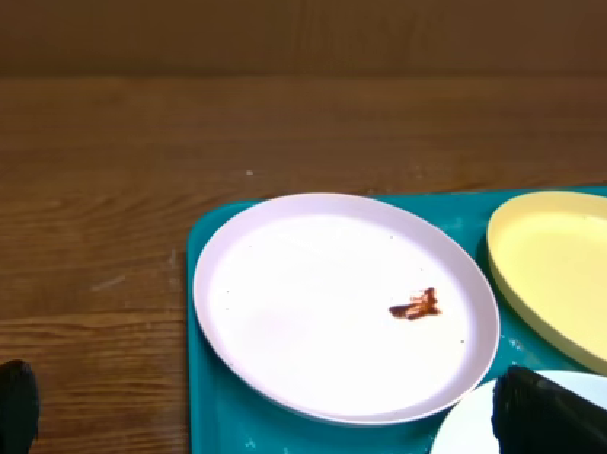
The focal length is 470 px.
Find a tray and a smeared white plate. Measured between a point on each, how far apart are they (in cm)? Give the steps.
Tray: at (256, 443), depth ~ 23.8 cm
Smeared white plate: at (320, 256), depth ~ 33.9 cm
Offset in the image plane ~ 9.7 cm
Depth offset = 33.9 - 23.8 = 10.1 cm
Straight-line distance = sqrt(offset in the image plane**2 + depth offset**2) = sqrt(9.7**2 + 10.1**2) = 14.0 cm
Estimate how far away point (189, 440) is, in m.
0.240
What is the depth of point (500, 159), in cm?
47.2
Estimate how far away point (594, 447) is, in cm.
6.8
